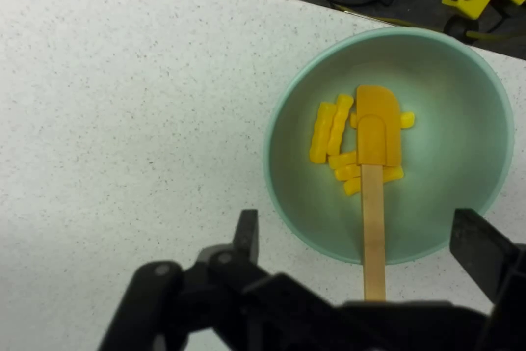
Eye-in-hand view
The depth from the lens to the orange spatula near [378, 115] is 30.1 centimetres.
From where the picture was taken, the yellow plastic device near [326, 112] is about 30.4 centimetres away.
